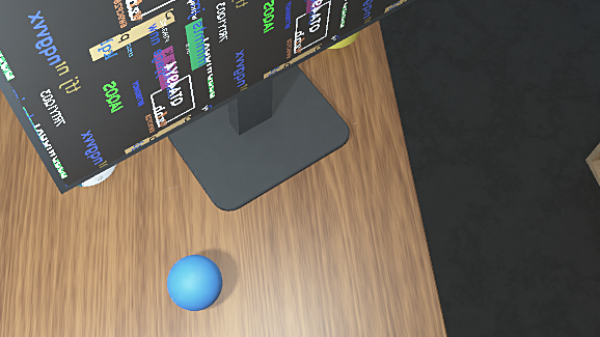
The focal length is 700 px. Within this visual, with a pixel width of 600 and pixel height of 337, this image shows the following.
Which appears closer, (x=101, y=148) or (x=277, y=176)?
(x=101, y=148)

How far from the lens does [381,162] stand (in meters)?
0.977

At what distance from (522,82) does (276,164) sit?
4.825ft

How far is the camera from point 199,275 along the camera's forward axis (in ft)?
2.697

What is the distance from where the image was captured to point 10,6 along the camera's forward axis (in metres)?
0.543

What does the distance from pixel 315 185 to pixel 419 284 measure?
188 mm

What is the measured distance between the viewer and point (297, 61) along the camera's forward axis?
891mm

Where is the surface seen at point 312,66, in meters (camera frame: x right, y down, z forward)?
(0.019, -0.152, 1.047)

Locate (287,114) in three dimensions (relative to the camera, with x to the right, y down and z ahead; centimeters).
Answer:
(-1.8, -7.6, 99.4)

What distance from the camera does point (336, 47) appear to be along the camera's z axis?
3.482 feet

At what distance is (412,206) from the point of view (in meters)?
0.948

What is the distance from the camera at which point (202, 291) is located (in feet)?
2.694

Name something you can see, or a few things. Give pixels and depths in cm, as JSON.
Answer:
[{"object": "ball", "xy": [194, 282], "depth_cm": 81.8}, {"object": "monitor", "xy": [203, 23], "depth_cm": 71.0}]

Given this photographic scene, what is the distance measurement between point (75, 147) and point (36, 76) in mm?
136

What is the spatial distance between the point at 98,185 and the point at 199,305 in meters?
0.236

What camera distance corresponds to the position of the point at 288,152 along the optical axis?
38.02 inches
